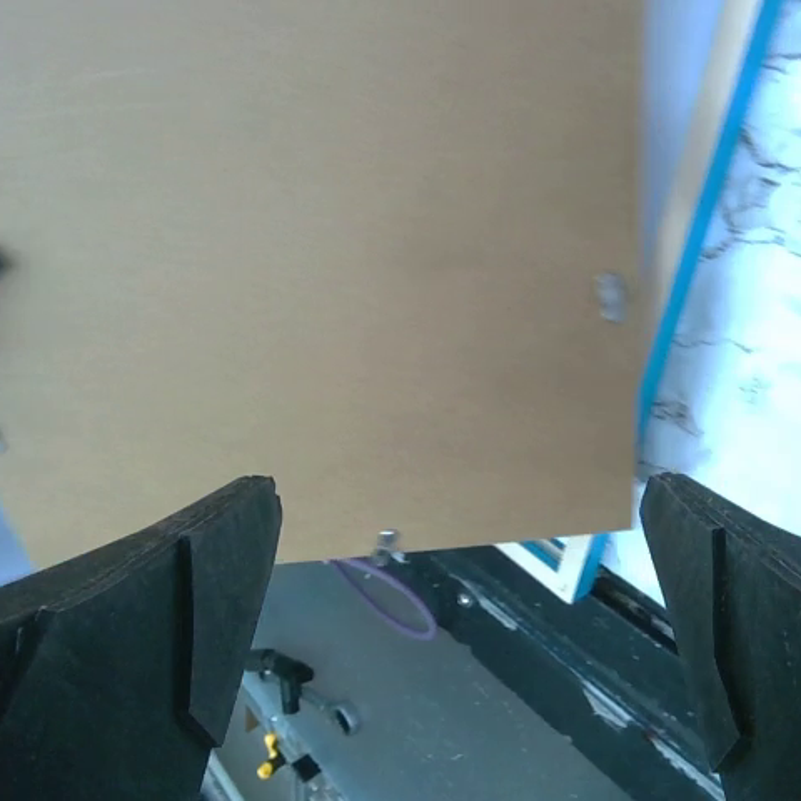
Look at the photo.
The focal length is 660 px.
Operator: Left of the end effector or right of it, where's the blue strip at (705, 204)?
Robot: Right
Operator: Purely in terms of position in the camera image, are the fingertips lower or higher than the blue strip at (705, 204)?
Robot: Lower
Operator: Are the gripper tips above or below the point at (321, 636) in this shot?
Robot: Above
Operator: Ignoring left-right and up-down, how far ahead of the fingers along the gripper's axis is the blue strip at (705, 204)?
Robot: Approximately 17.3 centimeters
